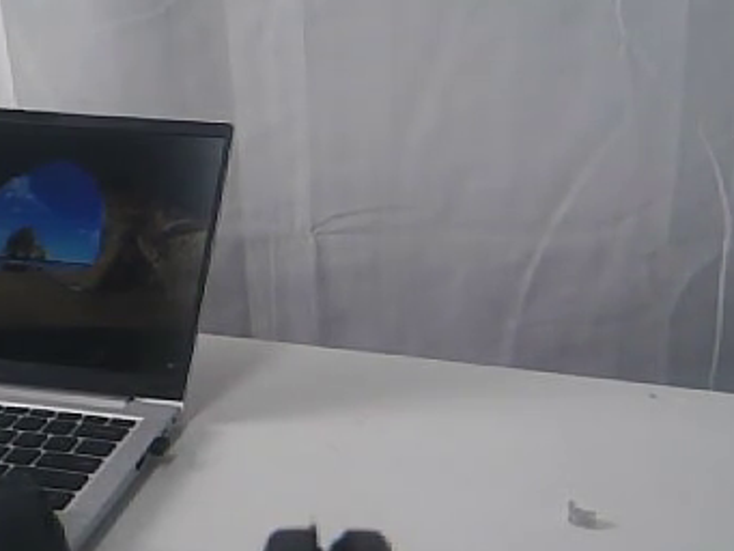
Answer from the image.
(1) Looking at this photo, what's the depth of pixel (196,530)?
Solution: Somewhere near 53.5 cm.
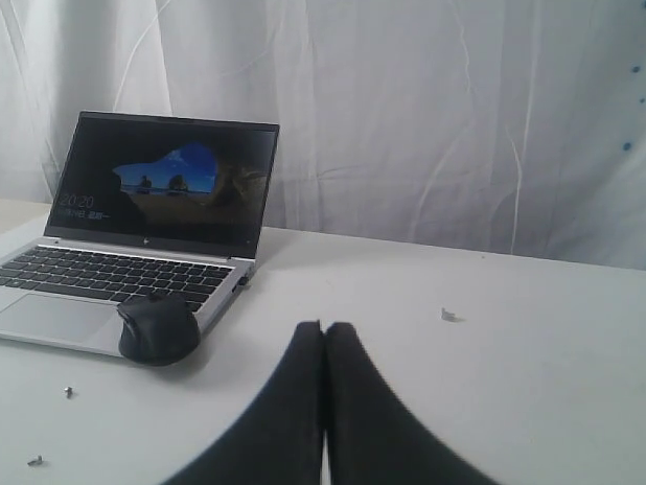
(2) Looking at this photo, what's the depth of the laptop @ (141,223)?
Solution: Somewhere near 68.4 cm.
